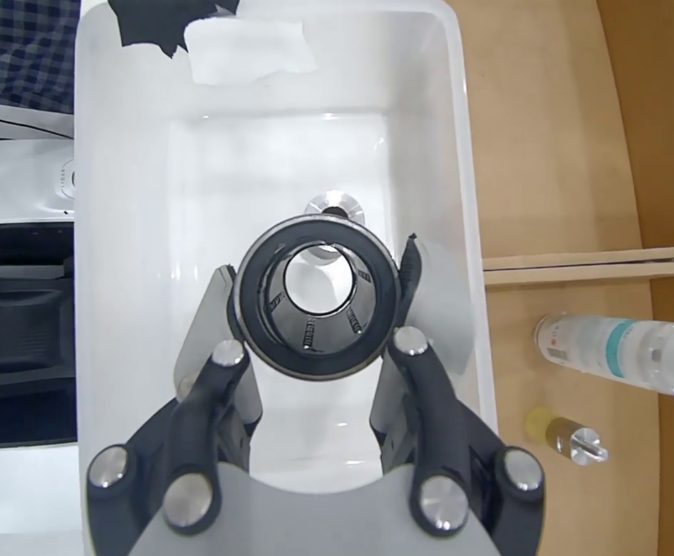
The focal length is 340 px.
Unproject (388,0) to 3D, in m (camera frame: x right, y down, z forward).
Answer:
(0.027, -0.146, 0.169)

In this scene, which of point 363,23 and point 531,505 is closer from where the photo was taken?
point 531,505

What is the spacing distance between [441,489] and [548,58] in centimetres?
35.9

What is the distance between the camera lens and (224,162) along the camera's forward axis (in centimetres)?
25.4

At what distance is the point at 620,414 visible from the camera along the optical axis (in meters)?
0.273

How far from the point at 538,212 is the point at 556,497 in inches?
9.01

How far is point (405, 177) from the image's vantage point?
25.5 centimetres

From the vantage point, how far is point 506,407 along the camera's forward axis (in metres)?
0.264

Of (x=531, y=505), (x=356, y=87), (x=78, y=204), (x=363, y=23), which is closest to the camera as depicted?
(x=531, y=505)

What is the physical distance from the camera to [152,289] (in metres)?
0.242

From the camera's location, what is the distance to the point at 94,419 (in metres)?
0.151

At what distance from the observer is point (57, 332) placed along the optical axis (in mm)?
528

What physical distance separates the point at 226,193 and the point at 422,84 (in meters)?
0.156

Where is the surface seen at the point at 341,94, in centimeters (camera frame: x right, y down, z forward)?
(0.2, -13.4, 24.3)

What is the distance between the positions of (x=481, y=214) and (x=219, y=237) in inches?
8.03

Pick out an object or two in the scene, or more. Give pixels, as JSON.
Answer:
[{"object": "black ring", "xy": [246, 304]}]

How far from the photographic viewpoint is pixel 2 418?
0.483 meters

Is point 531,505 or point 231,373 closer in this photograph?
point 531,505
